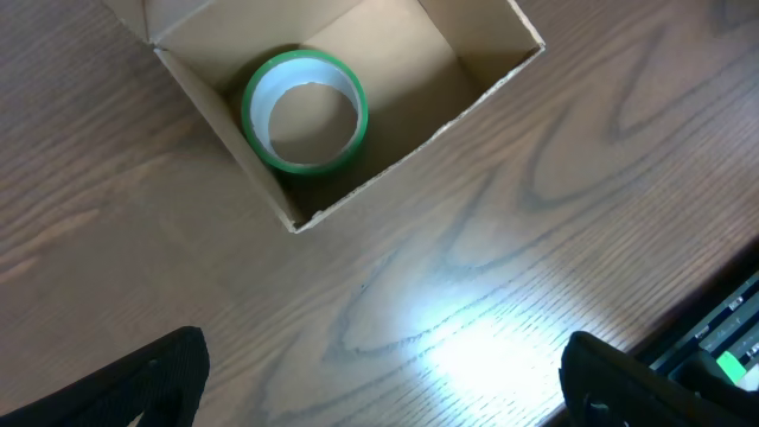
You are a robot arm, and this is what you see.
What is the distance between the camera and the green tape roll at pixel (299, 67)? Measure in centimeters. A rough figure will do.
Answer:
29 centimeters
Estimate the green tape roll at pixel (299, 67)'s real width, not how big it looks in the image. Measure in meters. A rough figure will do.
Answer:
0.09 meters
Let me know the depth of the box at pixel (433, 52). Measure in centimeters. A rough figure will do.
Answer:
33 centimeters
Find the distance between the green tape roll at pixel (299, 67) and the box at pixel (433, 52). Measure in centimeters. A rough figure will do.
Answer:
12 centimeters
